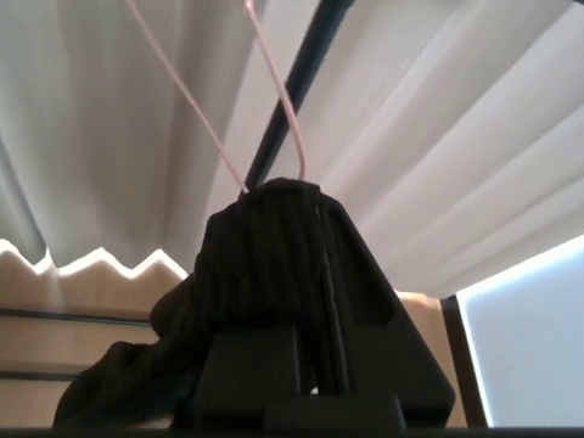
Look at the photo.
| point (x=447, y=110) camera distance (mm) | 708 |
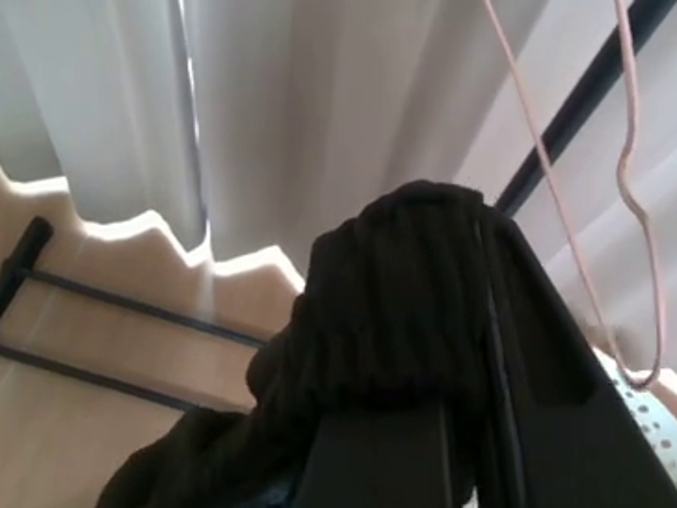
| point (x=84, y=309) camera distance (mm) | 1331 |
